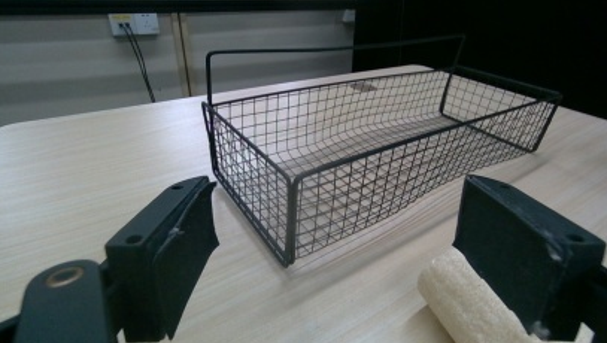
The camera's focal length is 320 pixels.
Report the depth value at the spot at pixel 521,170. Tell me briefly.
37.0 cm from the camera.
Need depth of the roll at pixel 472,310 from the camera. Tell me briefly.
15.8 cm or so.
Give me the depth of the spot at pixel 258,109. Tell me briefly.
The depth is 48.9 cm.
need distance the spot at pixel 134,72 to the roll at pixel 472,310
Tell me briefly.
About 136.3 cm, straight-line.
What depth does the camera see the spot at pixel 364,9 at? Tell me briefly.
The depth is 114.8 cm.
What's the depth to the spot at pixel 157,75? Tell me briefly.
It's 127.4 cm away.
